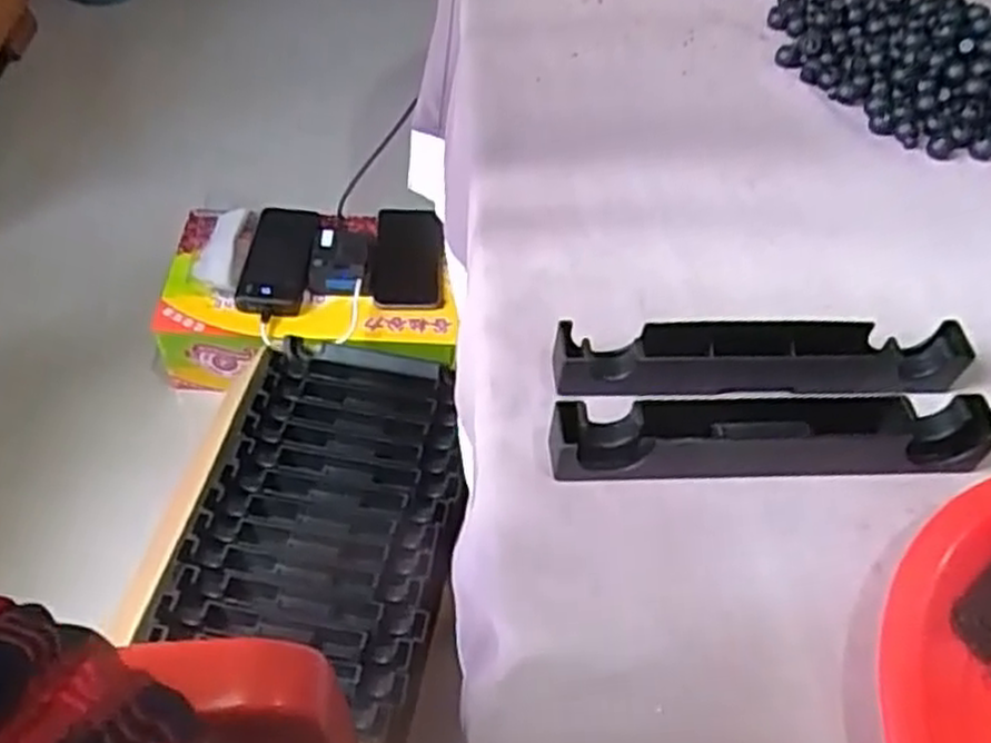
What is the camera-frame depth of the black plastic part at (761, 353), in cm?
42.1
